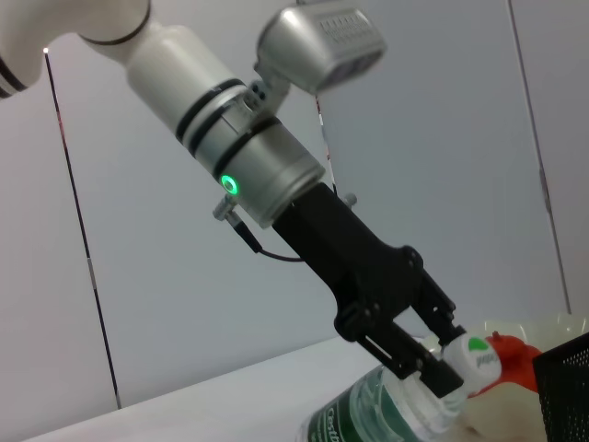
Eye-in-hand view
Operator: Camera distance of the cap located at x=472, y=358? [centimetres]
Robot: I'd estimate 36.3 centimetres.
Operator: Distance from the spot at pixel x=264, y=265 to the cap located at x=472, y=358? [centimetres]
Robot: They're about 56.1 centimetres apart.
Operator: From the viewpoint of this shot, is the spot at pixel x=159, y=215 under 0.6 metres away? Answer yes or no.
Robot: No
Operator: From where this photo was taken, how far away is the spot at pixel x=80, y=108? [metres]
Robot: Depth: 0.802 metres.
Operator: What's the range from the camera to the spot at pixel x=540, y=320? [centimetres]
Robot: Looks like 61.9 centimetres.
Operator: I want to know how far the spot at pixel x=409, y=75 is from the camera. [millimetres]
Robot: It's 746 millimetres away.
